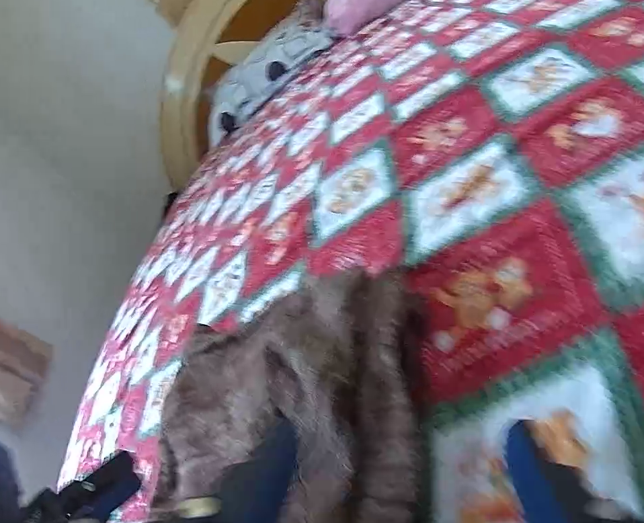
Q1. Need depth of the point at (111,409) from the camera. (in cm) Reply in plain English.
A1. Estimated at 57.5 cm.

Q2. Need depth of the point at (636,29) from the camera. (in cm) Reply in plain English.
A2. Estimated at 22.9 cm.

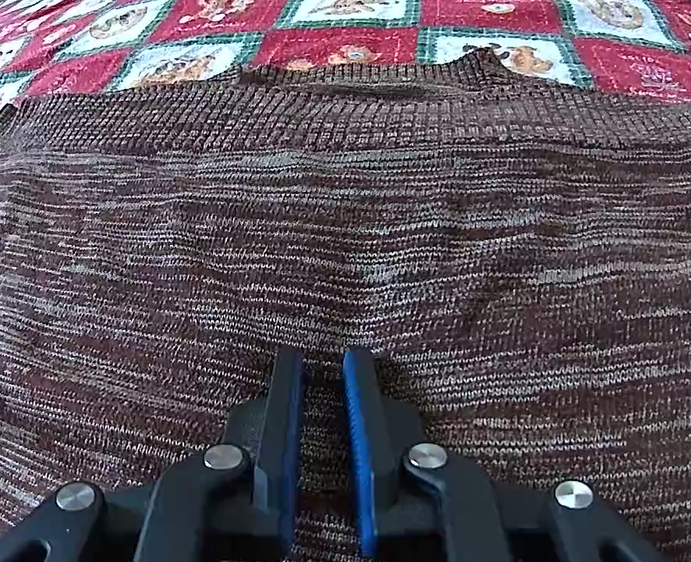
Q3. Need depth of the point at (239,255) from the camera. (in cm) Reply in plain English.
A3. Estimated at 14.3 cm.

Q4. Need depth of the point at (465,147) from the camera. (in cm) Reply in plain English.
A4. Estimated at 15.8 cm.

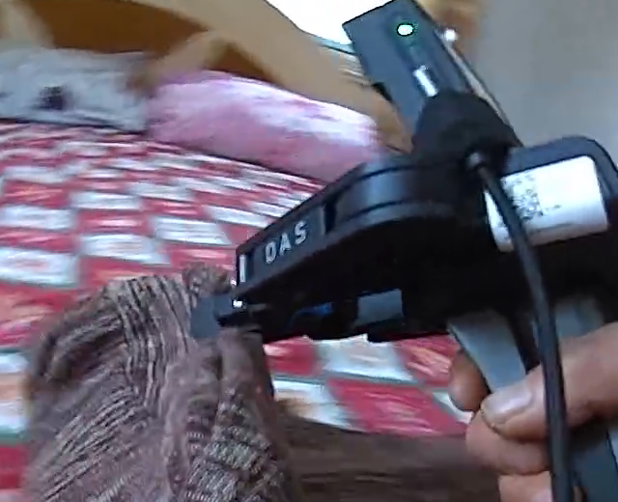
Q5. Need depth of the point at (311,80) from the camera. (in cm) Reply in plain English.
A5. Estimated at 177.8 cm.

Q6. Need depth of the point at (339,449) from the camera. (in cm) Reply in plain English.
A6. Estimated at 32.4 cm.

